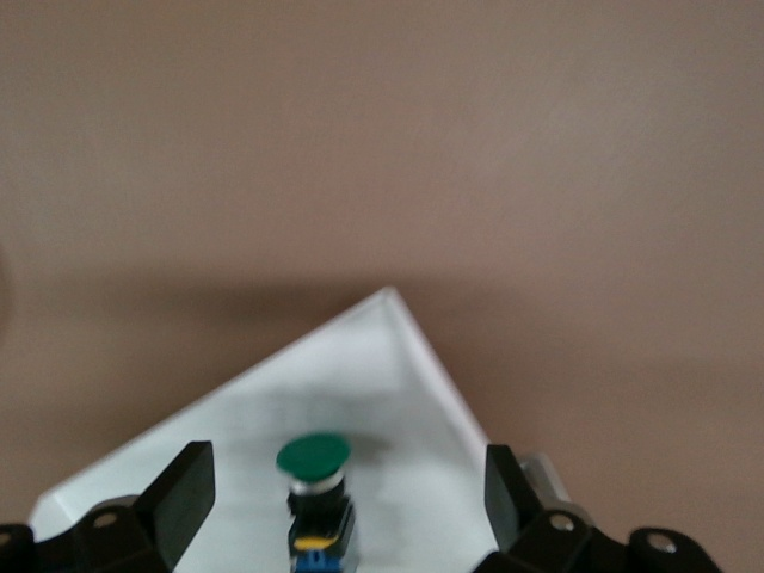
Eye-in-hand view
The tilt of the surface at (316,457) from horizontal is 81 deg.
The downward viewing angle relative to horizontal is 79 deg.
